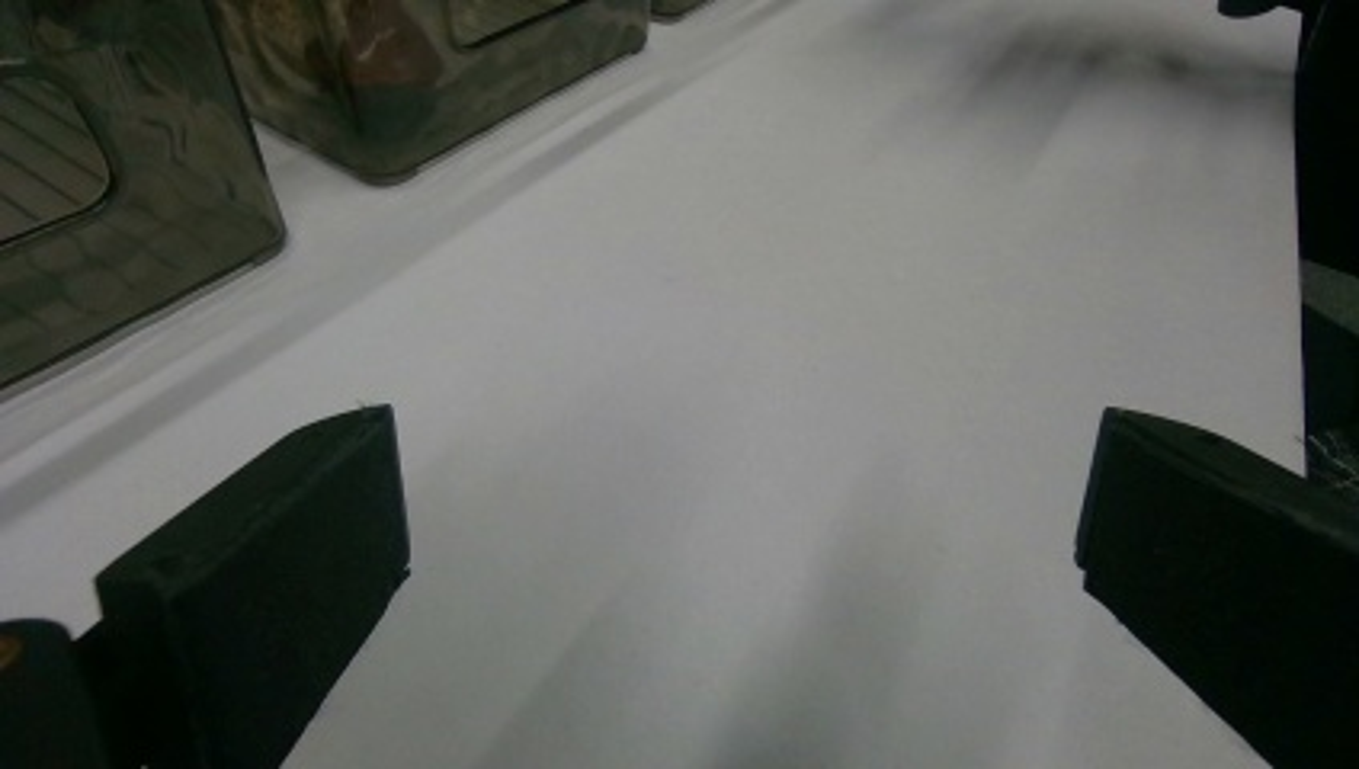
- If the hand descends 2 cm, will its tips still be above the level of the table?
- yes
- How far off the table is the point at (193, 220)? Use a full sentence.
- Measured up from the table, the point at (193, 220) is at 2.1 cm.
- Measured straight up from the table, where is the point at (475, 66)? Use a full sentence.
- Relative to the table, the height of the point at (475, 66) is 2.7 cm.
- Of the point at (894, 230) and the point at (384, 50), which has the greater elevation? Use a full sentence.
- Of the point at (894, 230) and the point at (384, 50), the point at (384, 50) is higher.
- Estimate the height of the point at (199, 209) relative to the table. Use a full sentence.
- The point at (199, 209) is 2.3 cm above the table.
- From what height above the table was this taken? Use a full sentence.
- The camera is 13.6 cm above the table.
